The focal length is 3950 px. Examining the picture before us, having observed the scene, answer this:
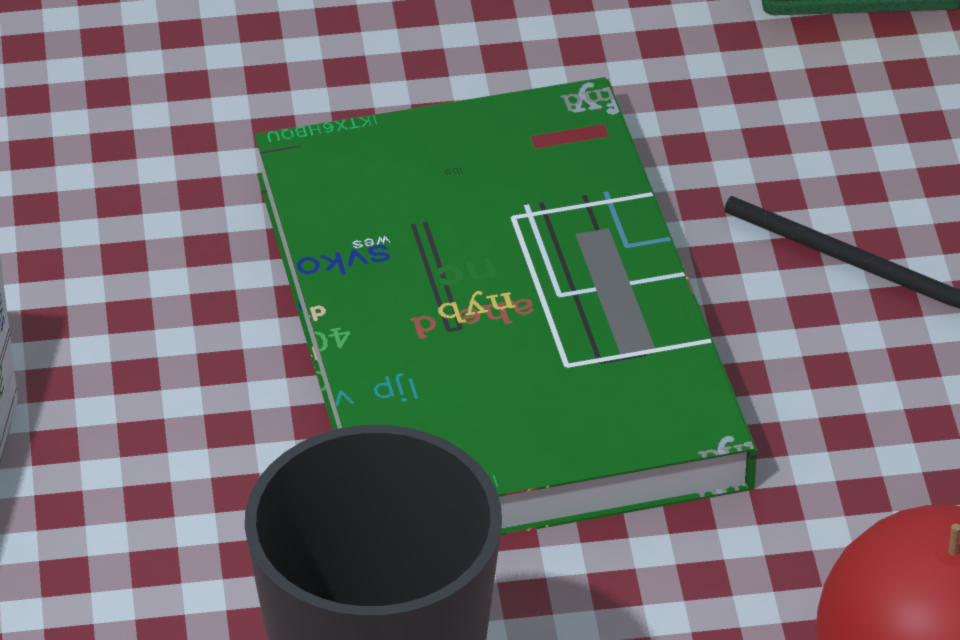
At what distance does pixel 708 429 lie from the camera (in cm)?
116.9

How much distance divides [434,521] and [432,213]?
7.95 inches

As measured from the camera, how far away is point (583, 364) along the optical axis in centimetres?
118.8

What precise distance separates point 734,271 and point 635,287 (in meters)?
0.045

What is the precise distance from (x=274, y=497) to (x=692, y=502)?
183 millimetres

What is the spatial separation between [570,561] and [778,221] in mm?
155

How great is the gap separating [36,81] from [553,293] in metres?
0.208

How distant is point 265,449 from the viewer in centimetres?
118.9

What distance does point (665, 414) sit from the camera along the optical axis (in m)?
1.173

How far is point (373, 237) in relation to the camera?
4.028 ft

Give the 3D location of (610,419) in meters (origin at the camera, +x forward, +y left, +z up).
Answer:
(1.172, -0.039, -0.030)

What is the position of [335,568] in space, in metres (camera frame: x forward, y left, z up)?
(1.067, 0.039, -0.067)

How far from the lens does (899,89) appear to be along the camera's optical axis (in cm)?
130.3

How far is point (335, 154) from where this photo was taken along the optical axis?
125.5 centimetres

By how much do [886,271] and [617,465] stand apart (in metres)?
0.130

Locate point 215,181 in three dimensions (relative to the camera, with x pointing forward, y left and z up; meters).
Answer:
(1.273, 0.085, 0.045)

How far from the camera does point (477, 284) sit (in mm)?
1213

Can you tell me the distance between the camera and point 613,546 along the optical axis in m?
1.160
